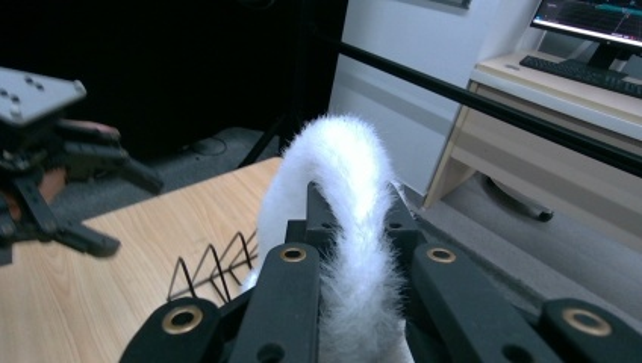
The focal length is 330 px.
**Question:** So which is further, the spot at pixel (108, 244) or the rack at (215, 268)? Answer in a sentence.
**Answer:** Seen from the camera, of the spot at pixel (108, 244) and the rack at (215, 268) the further one is the rack at (215, 268).

**Question:** I'd like the distance from the camera to the spot at pixel (456, 73). Measure in centimetres. Answer in a sentence.
**Answer:** The spot at pixel (456, 73) has a depth from the camera of 130.2 centimetres.

**Question:** I want to know how far the rack at (215, 268) is from the spot at pixel (453, 130). Measure in centimetres. Answer in a sentence.
**Answer:** As the crow flies, the rack at (215, 268) to the spot at pixel (453, 130) is 124.1 centimetres.

